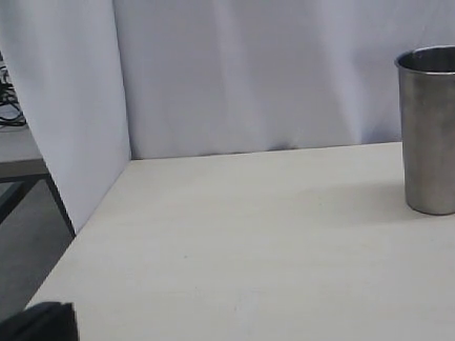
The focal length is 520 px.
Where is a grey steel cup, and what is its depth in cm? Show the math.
Pixel: (443, 126)
Edges: (446, 46), (452, 212)
Size in the image = sqrt((452 - 446)**2 + (212 - 46)**2) = 166 px
Actual size ~ 16.0 cm
Distance = focal length * actual size / size in the image = 520 * 16.0 / 166 = 50.1 cm
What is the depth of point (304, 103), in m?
0.660
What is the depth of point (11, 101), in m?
1.013
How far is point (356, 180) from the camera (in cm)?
59.8
